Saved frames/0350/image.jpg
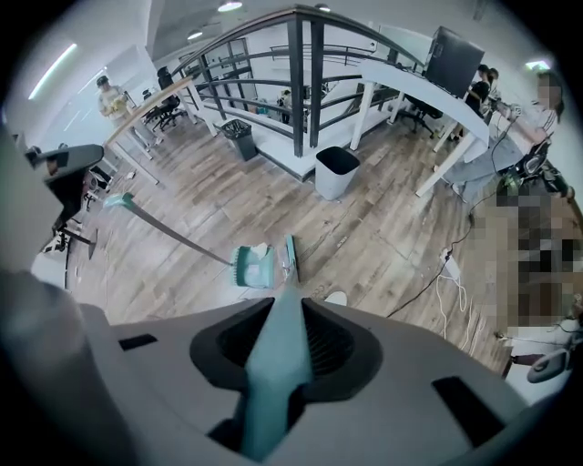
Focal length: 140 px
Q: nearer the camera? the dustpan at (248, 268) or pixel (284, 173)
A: The dustpan at (248, 268)
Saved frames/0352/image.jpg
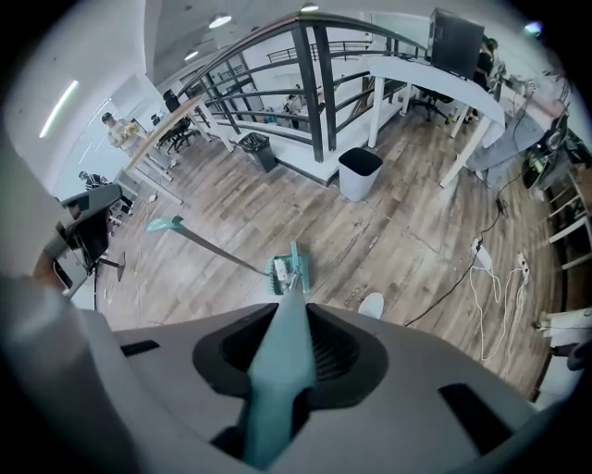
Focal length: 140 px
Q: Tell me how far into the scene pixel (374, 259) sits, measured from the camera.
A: About 74.4 centimetres
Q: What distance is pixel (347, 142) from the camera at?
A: About 101.8 centimetres
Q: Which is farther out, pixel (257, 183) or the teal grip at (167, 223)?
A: Pixel (257, 183)
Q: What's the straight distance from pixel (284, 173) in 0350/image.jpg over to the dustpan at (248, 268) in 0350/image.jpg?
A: About 75.9 centimetres
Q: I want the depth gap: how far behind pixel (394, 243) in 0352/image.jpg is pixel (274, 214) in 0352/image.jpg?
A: About 27.3 centimetres
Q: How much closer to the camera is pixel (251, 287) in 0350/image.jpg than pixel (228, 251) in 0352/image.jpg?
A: 24.6 centimetres
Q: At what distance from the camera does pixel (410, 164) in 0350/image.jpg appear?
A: About 103.4 centimetres
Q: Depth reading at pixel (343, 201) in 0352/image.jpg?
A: About 92.7 centimetres
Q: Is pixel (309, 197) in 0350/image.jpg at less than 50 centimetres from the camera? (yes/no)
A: No
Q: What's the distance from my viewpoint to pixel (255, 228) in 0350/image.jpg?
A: About 88.2 centimetres
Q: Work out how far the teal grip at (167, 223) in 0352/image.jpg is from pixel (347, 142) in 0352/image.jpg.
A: About 131.4 centimetres
